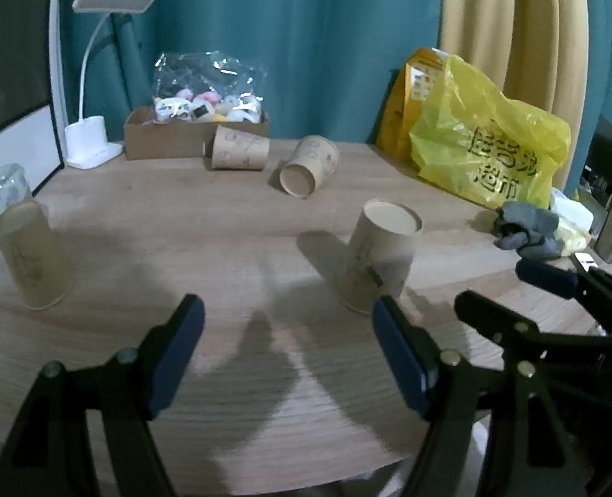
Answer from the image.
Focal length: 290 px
Measured from the camera, the surface at x=206, y=103 is 40.8 cm away.
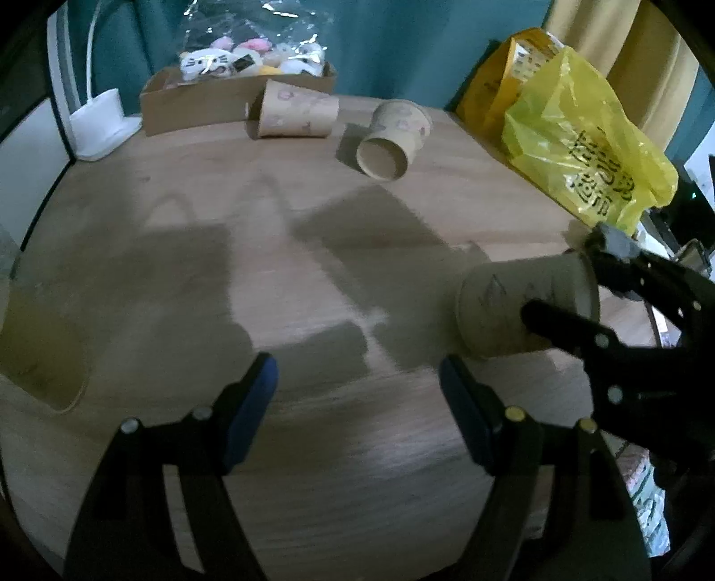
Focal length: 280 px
Measured from the camera, the surface at x=313, y=111 is 24.1 cm away.
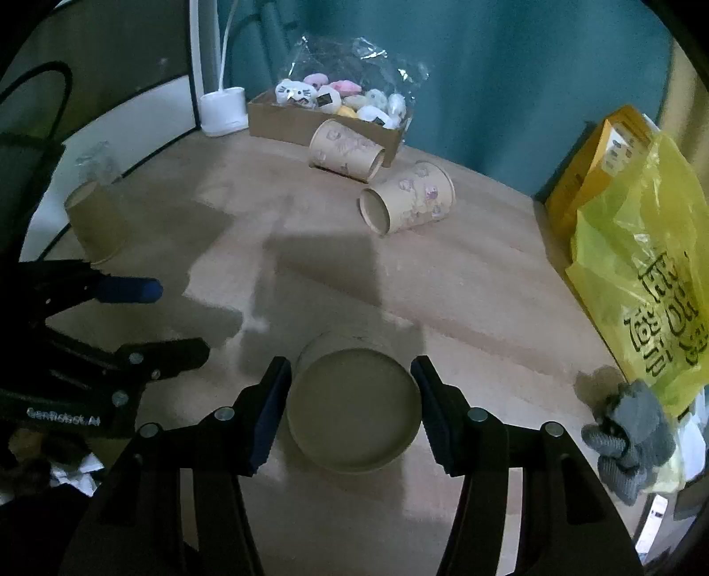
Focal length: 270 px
Measured from the camera, the surface at x=211, y=234 is 25.8 cm away.
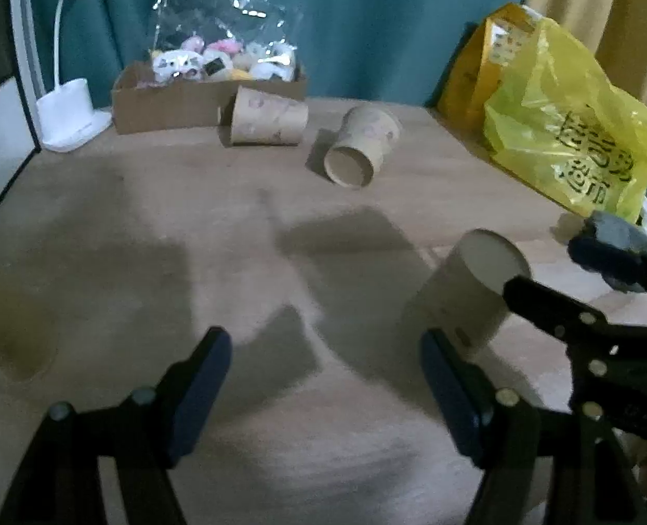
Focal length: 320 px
Measured from the camera, the surface at x=483, y=9 is 35.0 cm away.
